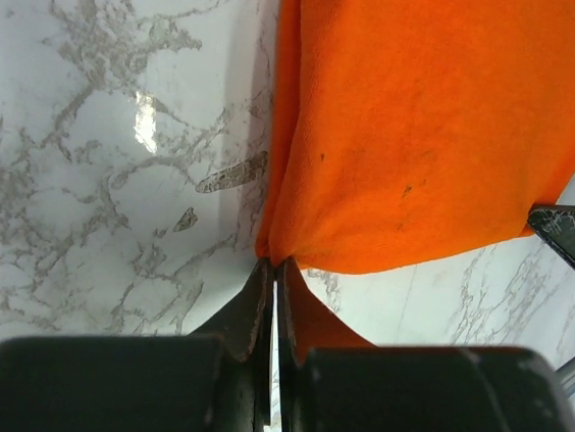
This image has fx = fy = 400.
**Quick one: the spot at pixel 289,245 or the spot at pixel 35,261, which is farther out from the camera?**
The spot at pixel 289,245.

**Quick one: the spot at pixel 375,289 or the spot at pixel 300,186, which is farther out from the camera?**
The spot at pixel 375,289.

**Quick one: the spot at pixel 271,252 or the spot at pixel 136,158, which is farther out from the camera?**
The spot at pixel 271,252.

